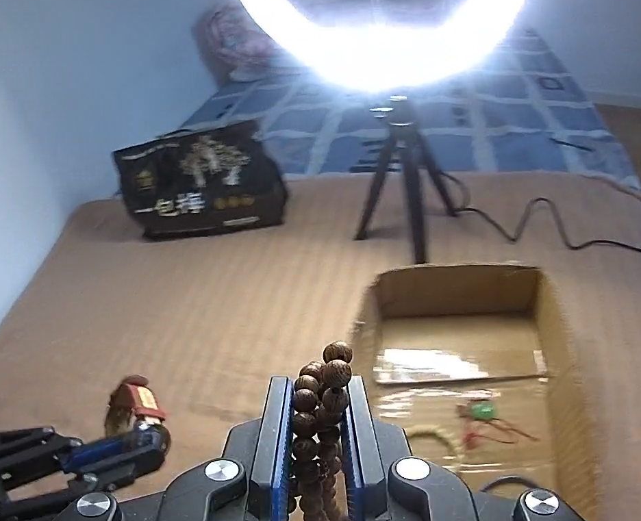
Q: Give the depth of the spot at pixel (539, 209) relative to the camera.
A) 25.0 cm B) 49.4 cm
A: B
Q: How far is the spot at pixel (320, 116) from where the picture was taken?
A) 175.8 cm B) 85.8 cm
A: B
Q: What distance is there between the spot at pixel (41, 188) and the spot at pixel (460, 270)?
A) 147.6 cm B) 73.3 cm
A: B
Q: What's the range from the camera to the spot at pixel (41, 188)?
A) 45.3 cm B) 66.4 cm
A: B
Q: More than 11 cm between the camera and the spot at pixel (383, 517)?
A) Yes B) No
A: B
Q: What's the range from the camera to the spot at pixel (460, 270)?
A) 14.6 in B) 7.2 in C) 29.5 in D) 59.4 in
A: A
